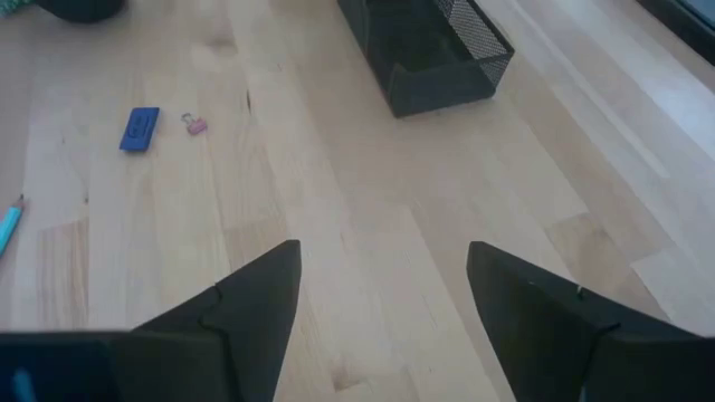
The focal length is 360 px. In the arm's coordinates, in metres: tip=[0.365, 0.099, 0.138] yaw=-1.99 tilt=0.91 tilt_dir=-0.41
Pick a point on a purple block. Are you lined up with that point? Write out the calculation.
Purple block: pixel (140, 128)
Where the gripper would land, going straight down: (373, 345)
Gap right in the image ≈ -0.196 m
Gap up in the image ≈ 0.170 m
Image right, in the arm's axes = (cos(yaw), sin(yaw)) = (cos(-1.99), sin(-1.99)) = (-0.407, -0.913)
Image up, in the arm's axes = (-sin(yaw), cos(yaw)) = (0.913, -0.407)
Move = gap right × image right + gap up × image up = -0.196 × (-0.407, -0.913) + 0.170 × (0.913, -0.407) = (0.235, 0.110) m
Goal = tip + move = (0.365, 0.099) + (0.235, 0.110) = (0.600, 0.209) m
Distance to move = √(0.235² + 0.110²) = 0.259 m
Lined up (within 0.02 m)? 0.259 ≥ 0.02, so no
